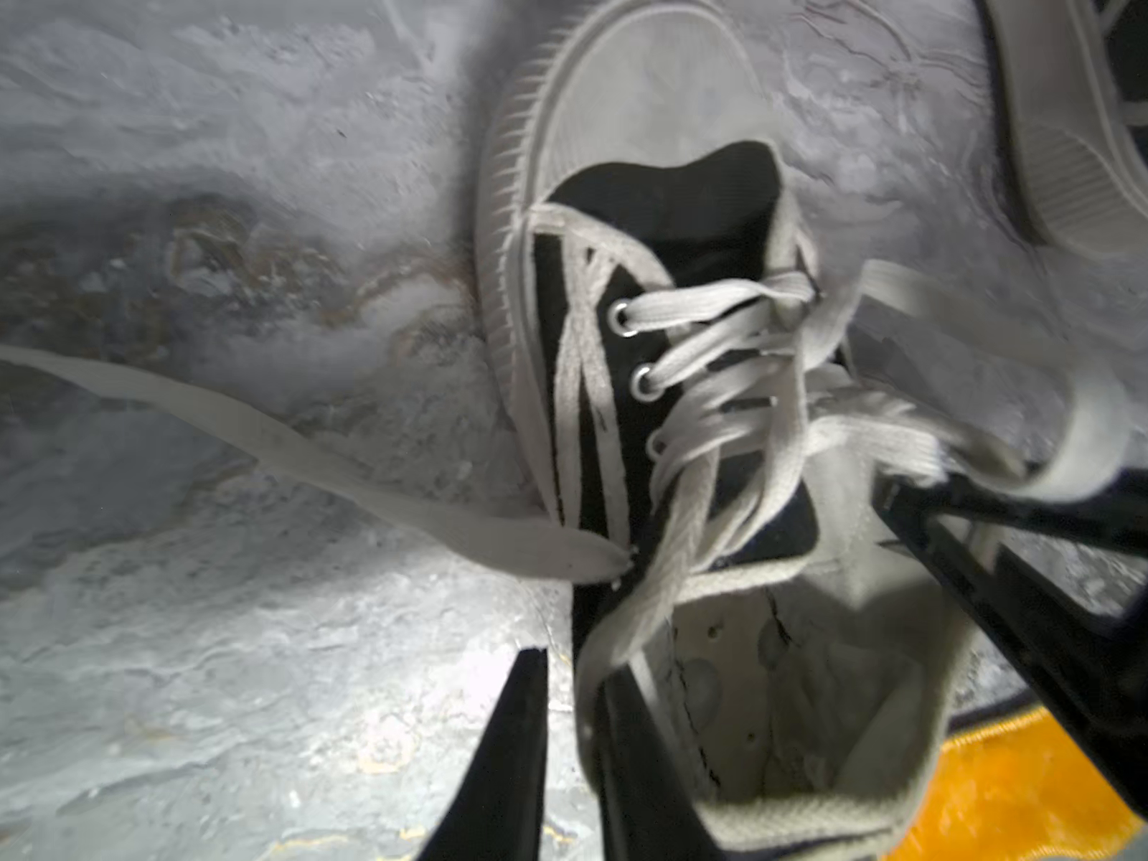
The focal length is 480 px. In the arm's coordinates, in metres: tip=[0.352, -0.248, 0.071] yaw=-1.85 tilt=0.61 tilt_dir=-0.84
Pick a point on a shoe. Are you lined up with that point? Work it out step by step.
Shoe: at (641, 372)
Going straight down, the gripper lands at: (508, 589)
Gap right in the picture ≈ 0.029 m
Gap up in the picture ≈ 0.060 m
Picture right, in the arm's axes = (cos(yaw), sin(yaw)) = (cos(-1.85), sin(-1.85)) = (-0.276, -0.961)
Picture up, in the arm's axes = (-sin(yaw), cos(yaw)) = (0.961, -0.276)
Move = gap right · picture right + gap up · picture up = 0.029 · (-0.276, -0.961) + 0.060 · (0.961, -0.276) = (0.050, -0.044) m
Target = tip + move = (0.352, -0.248) + (0.050, -0.044) = (0.402, -0.292) m
Distance to move = √(0.050² + (-0.044)²) = 0.067 m
Lined up (within 0.02 m)? 0.067 ≥ 0.02, so no
